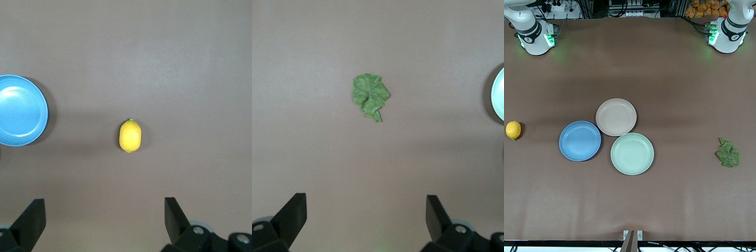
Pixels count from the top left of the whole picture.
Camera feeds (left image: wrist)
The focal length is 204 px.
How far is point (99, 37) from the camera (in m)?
0.541
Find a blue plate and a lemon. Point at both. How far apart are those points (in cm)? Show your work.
Blue plate: at (12, 110), depth ≈ 57.5 cm
Lemon: at (129, 135), depth ≈ 52.3 cm
Difference in the image plane ≈ 33.7 cm
Depth difference = 57.5 − 52.3 = 5.2 cm
Straight-line distance = √(difference in the image plane² + depth difference²) = √(33.7² + 5.2²) = 34.1 cm
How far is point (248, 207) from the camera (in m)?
0.621
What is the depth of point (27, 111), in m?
0.574
